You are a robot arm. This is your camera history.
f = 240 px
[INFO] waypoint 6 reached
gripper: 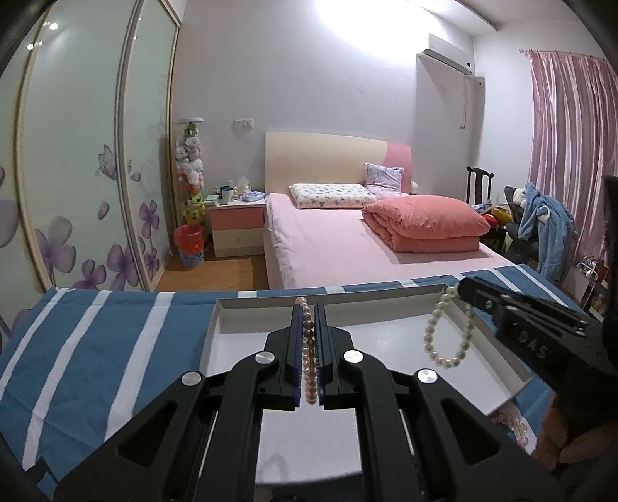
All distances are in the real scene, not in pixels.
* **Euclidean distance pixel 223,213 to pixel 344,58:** 1.8 m.
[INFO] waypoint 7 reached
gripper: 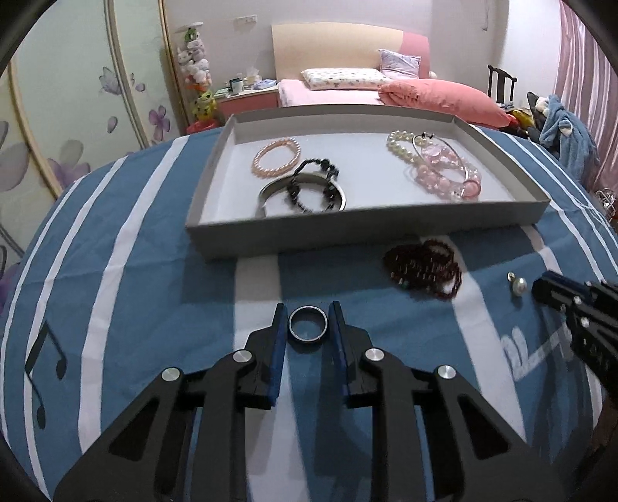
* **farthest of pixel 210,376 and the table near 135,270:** The table near 135,270.
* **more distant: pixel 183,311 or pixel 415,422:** Pixel 183,311.
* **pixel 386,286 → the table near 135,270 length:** 0.2 m.
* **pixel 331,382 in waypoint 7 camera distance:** 0.1 m.
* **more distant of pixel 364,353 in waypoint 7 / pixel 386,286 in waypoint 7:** Pixel 386,286 in waypoint 7.
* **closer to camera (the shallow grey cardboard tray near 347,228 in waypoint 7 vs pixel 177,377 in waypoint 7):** Pixel 177,377 in waypoint 7.
